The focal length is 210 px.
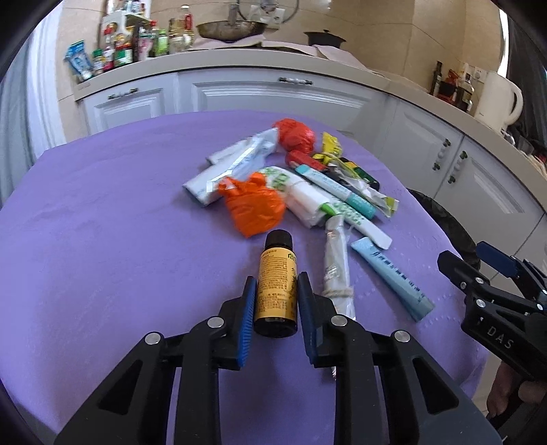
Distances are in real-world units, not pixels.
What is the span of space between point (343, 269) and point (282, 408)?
9.3 centimetres

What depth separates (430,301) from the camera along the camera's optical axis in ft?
0.38

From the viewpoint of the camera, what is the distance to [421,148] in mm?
569

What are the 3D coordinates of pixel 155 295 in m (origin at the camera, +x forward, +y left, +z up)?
(0.118, 0.080, -0.044)

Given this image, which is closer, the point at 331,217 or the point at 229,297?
the point at 229,297

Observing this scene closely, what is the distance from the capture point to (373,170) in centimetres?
27.7

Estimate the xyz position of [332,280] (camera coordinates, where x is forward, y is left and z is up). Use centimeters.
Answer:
(12.9, -3.6, -3.2)

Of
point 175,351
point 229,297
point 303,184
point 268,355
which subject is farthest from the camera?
point 303,184

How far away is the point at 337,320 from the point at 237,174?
16.3cm

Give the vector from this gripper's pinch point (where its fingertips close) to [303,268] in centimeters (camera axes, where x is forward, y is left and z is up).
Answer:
(1.7, -1.9, 0.7)

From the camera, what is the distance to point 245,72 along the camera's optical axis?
529 mm

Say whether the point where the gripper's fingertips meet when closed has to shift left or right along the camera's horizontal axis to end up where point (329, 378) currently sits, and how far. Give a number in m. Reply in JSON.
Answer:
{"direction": "right", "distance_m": 0.030}

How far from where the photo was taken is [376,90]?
62.7cm

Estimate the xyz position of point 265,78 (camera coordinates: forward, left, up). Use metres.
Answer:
(0.558, 0.035, 0.494)

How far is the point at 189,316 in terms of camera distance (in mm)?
112

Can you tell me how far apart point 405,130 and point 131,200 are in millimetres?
854

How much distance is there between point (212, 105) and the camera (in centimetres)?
59.6

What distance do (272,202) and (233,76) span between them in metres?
0.62

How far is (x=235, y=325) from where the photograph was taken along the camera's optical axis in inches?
2.97

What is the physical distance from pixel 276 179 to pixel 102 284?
17.3 cm

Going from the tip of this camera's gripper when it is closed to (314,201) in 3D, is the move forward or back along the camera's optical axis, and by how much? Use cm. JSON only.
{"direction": "forward", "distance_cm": 3.2}

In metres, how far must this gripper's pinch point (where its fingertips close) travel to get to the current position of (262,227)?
0.04

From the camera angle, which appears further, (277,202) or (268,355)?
(277,202)

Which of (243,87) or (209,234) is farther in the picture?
(243,87)

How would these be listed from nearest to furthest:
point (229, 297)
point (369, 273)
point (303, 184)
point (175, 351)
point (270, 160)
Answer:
point (175, 351), point (229, 297), point (369, 273), point (303, 184), point (270, 160)

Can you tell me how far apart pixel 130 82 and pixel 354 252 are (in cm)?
78.1

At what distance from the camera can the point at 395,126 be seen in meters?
0.67
